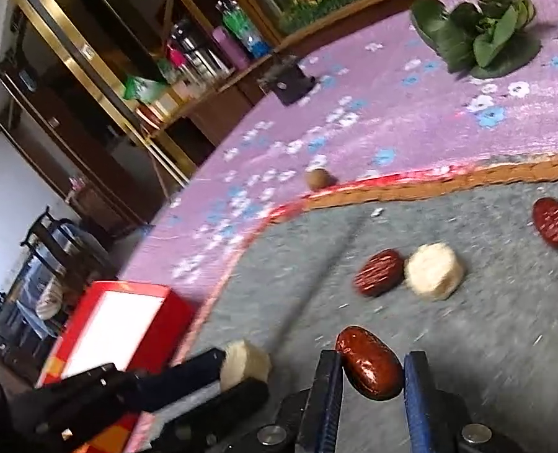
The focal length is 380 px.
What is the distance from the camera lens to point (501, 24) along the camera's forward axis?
0.261 m

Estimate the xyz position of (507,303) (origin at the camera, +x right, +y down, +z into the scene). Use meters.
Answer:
(0.098, 0.033, 0.142)

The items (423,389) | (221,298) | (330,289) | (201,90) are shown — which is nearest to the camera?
(423,389)

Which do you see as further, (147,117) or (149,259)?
(147,117)

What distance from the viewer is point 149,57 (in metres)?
2.156

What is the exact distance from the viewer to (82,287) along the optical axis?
3.045 metres

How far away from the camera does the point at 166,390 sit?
0.174m

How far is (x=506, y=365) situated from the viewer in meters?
0.124

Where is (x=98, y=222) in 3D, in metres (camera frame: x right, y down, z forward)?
(-2.263, -0.101, 4.385)

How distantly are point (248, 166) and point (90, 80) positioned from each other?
89.11 inches

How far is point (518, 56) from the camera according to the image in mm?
270

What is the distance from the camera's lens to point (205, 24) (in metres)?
1.565

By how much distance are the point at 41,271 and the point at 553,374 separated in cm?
371.7

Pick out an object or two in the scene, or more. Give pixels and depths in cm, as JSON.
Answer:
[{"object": "red date", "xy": [367, 362], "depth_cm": 11.0}]

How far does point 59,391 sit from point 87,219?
4.892m

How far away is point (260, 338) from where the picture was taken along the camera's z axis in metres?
0.236

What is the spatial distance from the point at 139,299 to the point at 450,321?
34.5cm
